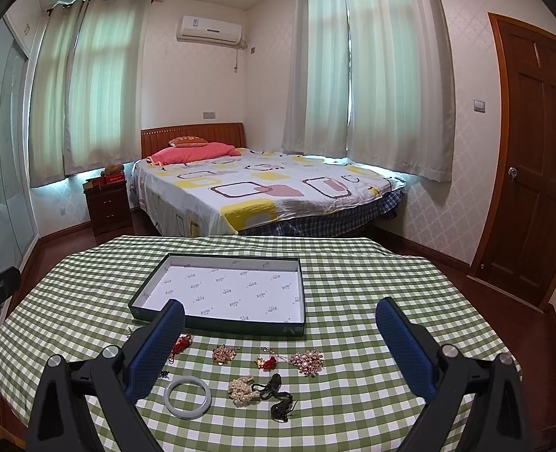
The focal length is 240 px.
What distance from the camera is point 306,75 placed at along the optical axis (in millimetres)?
1928

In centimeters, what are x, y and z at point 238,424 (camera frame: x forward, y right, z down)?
(21.6, -5.1, 24.9)

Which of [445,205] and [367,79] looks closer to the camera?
[445,205]

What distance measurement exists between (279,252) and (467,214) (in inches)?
58.95

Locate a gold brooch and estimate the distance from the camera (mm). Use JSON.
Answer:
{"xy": [223, 354], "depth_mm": 321}

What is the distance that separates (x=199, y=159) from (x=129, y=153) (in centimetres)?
83.5

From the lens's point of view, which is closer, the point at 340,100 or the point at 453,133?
the point at 453,133

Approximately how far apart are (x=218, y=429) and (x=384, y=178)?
170.6 cm

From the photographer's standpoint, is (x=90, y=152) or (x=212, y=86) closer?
(x=90, y=152)

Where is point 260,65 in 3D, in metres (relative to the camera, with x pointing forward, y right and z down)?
(2.482, -0.223, -2.042)

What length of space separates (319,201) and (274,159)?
114.1 centimetres

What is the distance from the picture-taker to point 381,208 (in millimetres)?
1472

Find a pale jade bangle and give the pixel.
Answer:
[188, 396]

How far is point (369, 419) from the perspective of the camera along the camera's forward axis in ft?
0.700

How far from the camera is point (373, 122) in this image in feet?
5.259

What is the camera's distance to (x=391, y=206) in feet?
4.867

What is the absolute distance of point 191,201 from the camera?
0.927m

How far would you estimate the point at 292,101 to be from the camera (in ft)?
7.034

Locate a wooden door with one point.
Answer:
[536,157]

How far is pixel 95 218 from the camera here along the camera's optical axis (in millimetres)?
1790

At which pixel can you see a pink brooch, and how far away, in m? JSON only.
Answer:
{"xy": [306, 361], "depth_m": 0.309}
